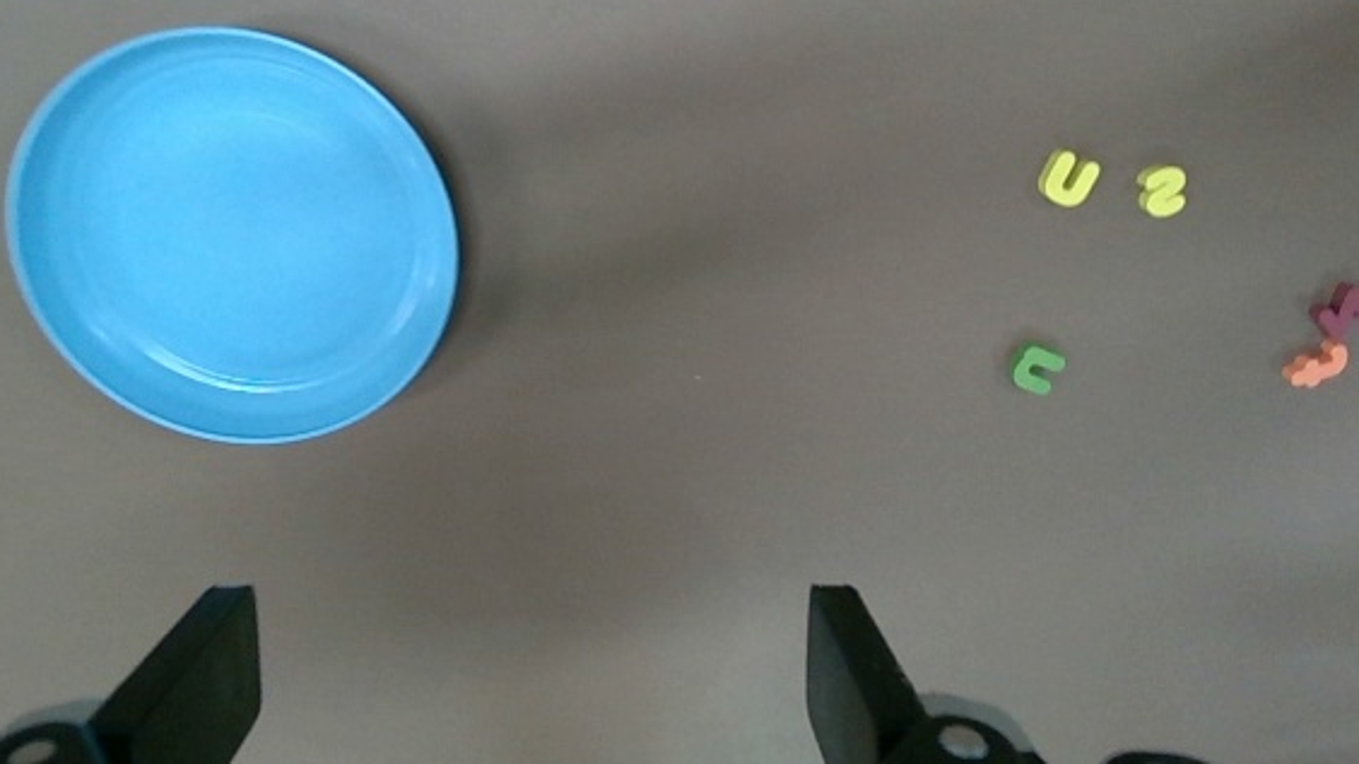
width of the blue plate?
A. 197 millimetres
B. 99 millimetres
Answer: A
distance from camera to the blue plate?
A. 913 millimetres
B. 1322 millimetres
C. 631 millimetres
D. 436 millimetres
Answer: D
